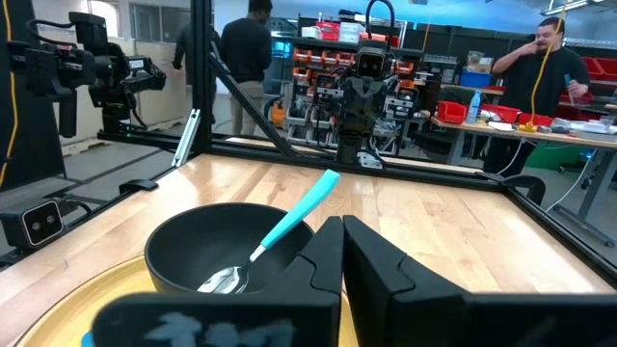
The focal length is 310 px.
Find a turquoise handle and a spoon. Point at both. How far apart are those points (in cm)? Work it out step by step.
Turquoise handle: pixel (326, 183), depth ≈ 33.2 cm
Spoon: pixel (228, 282), depth ≈ 29.2 cm
Gap across the image ≈ 13.2 cm
Depth gap = 33.2 - 29.2 = 4.0 cm
Distance = √(gap across the image² + depth gap²) = √(13.2² + 4.0²) = 13.8 cm
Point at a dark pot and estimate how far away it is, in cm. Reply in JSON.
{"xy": [206, 240], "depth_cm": 32.7}
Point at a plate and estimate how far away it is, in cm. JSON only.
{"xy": [59, 329], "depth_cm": 25.0}
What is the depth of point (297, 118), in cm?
257.3
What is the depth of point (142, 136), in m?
0.797
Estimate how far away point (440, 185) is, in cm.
72.2
